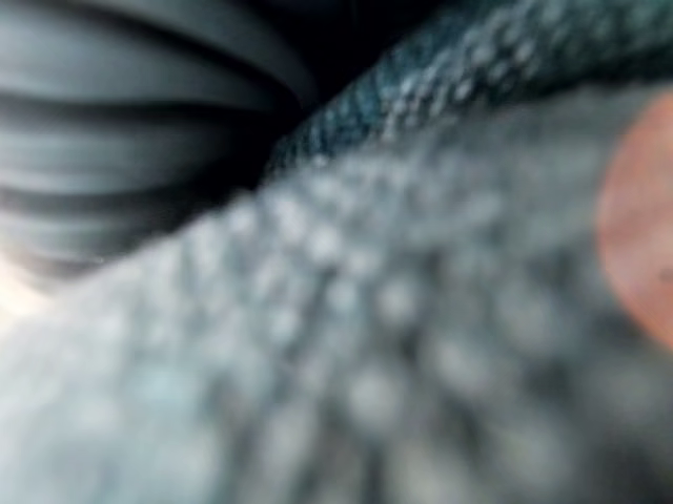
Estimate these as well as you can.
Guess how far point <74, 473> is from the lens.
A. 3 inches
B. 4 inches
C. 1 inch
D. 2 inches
A. 3 inches
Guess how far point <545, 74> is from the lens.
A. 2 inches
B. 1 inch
A. 2 inches
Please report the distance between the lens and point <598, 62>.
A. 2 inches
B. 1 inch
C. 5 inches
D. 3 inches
D. 3 inches
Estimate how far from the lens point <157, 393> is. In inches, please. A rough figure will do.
3 inches
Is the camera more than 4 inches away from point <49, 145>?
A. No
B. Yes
A. No
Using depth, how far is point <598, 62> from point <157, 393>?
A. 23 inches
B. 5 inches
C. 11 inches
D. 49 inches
B. 5 inches
